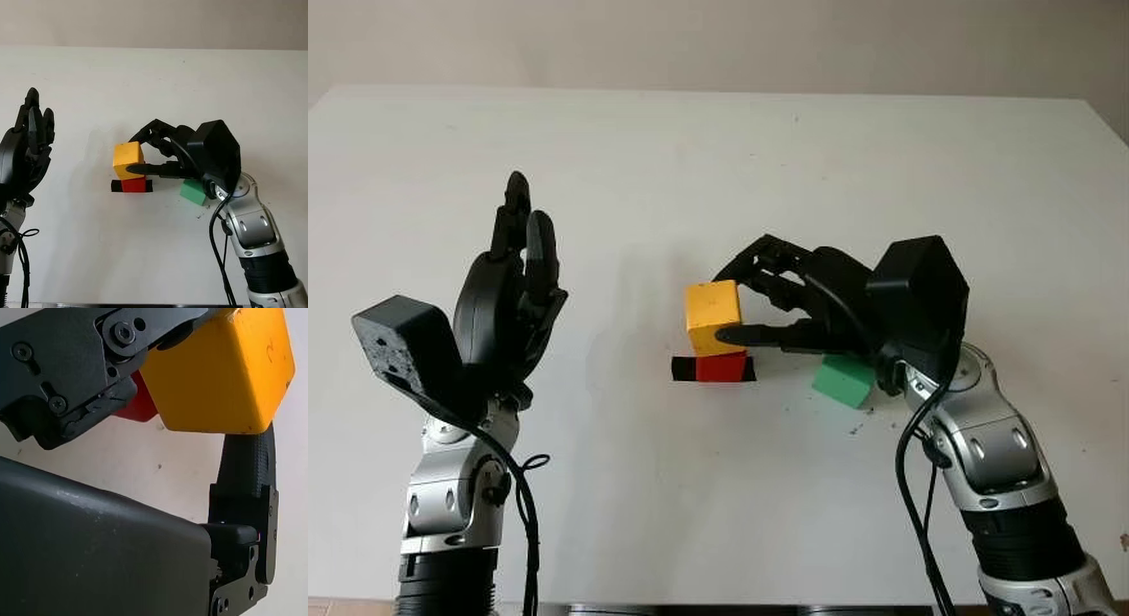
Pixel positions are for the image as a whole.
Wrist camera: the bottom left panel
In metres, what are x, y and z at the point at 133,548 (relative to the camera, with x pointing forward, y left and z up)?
(0.078, 0.004, -0.016)

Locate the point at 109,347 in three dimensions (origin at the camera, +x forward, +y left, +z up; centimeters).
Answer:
(8.7, 1.0, 2.5)

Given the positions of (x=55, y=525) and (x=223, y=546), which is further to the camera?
(x=223, y=546)

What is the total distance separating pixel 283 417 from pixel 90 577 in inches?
12.69

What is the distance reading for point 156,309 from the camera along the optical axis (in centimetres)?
9.4

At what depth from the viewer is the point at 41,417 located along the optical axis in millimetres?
84

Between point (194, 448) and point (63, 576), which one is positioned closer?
point (63, 576)

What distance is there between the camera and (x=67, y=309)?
8.2cm

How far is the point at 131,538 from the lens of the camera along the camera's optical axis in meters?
0.077

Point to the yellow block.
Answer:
[223,360]

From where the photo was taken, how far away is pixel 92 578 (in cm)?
7.1

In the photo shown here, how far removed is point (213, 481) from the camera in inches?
12.30

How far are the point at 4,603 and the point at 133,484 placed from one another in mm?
198

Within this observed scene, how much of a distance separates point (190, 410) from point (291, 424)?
256 mm

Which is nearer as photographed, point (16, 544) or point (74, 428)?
point (16, 544)

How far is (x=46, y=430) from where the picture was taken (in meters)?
0.086

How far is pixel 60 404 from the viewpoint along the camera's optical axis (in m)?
0.082

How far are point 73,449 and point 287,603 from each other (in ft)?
1.066
